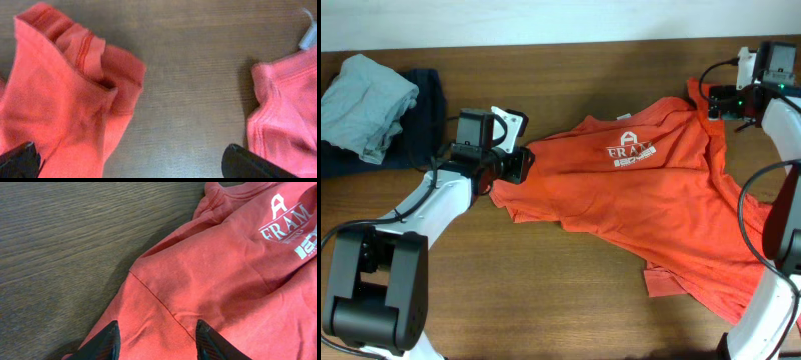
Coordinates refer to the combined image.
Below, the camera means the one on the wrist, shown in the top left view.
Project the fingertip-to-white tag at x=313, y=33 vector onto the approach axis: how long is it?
roughly 12.2 centimeters

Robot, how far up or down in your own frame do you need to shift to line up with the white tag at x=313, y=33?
up 3.1 centimeters

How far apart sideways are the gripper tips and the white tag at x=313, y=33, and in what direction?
right 17.4 centimeters

